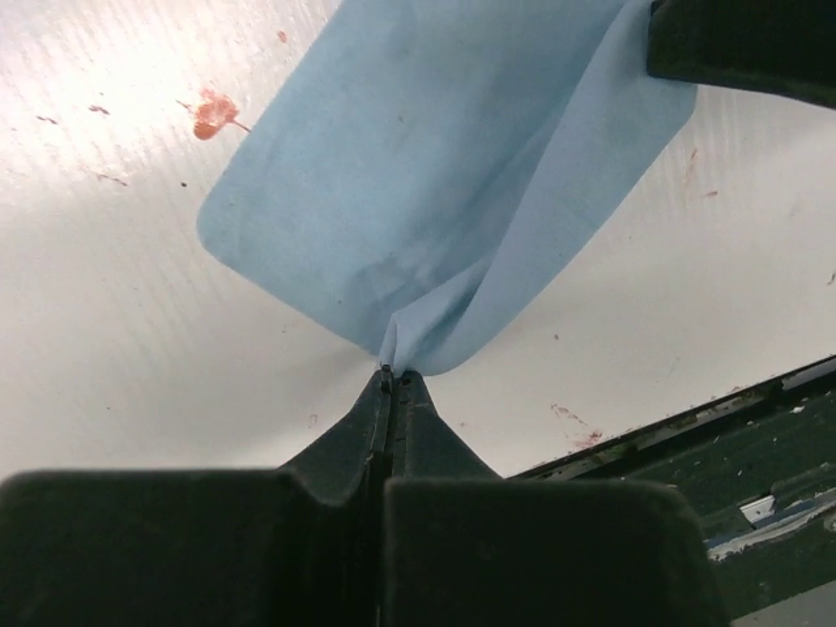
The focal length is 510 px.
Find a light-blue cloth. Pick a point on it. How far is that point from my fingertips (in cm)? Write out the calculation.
Where the fingertips would meet: at (399, 384), depth ≈ 14.9 cm
Light-blue cloth: at (446, 149), depth ≈ 14.9 cm
Forward = object depth - fingertip depth = 14.9 - 14.9 = 0.0 cm
Right of the fingertips ≈ 1.4 cm
Down from the fingertips ≈ -6.8 cm
Total distance = sqrt(forward^2 + right^2 + down^2) = sqrt(0.0^2 + 1.4^2 + (-6.8)^2) = 6.9 cm
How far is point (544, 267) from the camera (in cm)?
14.7
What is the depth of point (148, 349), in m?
0.16
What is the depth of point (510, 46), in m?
0.14
